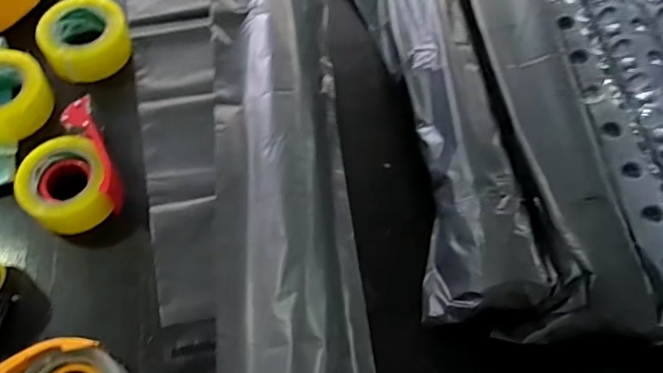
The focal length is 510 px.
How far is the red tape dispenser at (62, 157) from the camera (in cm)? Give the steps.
Endpoints: (63, 111), (104, 221)
Real size ≈ 15.6 cm
Apparent size = √((104 - 63)² + (221 - 111)²) = 117 px
Depth = focal length × real size / apparent size = 510 × 15.6 / 117 = 68.0 cm
